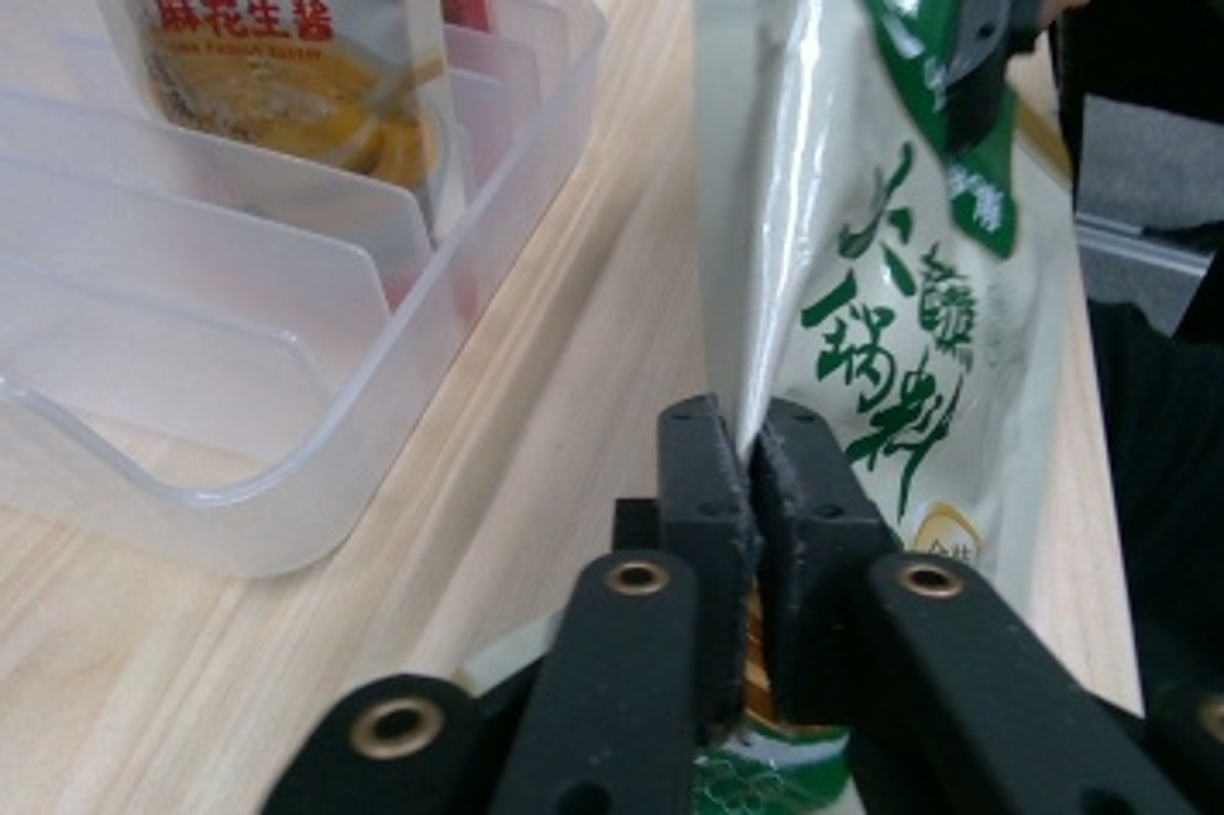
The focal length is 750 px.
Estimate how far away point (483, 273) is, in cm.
22.4
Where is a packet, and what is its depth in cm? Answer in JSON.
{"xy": [307, 77], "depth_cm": 17.6}
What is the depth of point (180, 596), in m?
0.179
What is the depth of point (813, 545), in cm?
7.7
